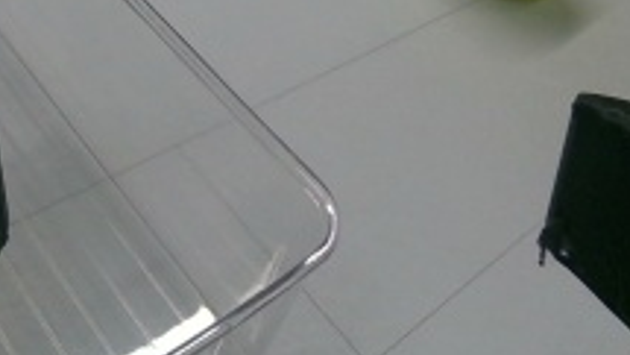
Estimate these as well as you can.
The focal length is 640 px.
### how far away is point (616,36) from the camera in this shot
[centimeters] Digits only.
31.2

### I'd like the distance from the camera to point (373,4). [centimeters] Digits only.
28.2

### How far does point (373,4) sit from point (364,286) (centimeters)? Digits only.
14.0

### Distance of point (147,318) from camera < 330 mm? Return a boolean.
True

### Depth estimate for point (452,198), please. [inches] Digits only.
8.8

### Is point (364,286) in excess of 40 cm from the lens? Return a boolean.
False

